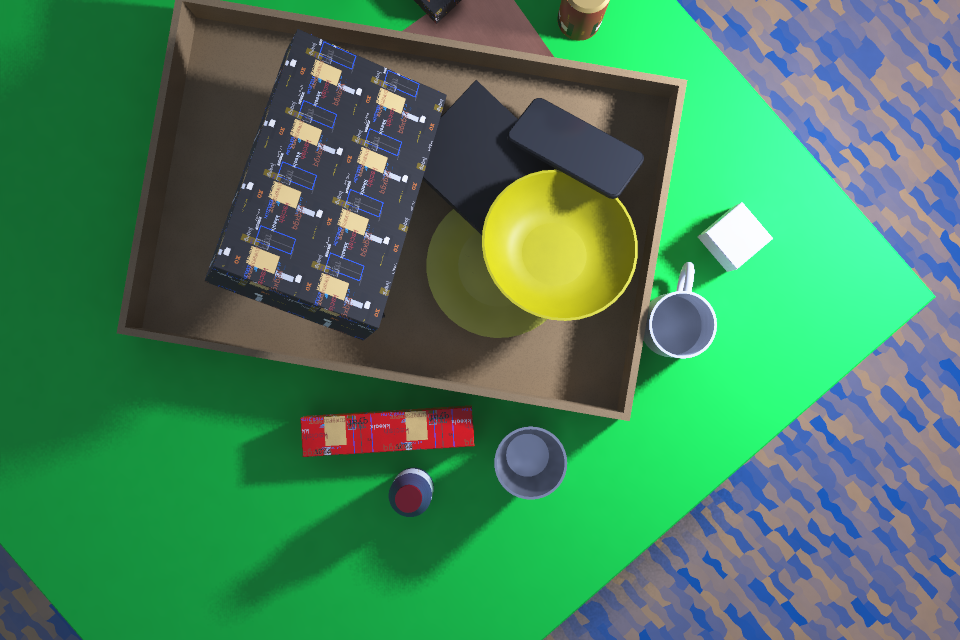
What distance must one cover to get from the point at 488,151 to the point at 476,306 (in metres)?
0.187

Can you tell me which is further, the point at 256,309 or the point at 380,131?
the point at 256,309

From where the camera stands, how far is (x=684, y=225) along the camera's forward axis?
149.0cm

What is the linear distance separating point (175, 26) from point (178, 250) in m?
0.265

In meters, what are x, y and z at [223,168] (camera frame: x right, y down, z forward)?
(-0.311, -0.184, 1.488)

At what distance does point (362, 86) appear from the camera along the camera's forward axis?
4.486 feet

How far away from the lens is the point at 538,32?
1.494m

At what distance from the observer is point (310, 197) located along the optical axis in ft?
4.290

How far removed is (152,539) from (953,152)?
1.548 m

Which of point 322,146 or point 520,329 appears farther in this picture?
point 520,329

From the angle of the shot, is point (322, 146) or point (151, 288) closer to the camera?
point (322, 146)

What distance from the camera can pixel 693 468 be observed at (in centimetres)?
148.5

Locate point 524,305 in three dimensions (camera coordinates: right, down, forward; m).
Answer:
(0.050, -0.016, 1.380)

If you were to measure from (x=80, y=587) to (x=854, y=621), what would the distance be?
4.494 feet

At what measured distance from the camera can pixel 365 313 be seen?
1.297 m

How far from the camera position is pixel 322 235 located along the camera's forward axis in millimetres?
1301

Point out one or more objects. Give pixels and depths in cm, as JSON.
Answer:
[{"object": "phone", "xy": [575, 148], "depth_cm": 142.2}, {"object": "box", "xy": [328, 188], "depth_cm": 131.8}]

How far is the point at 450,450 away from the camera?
1.486 m
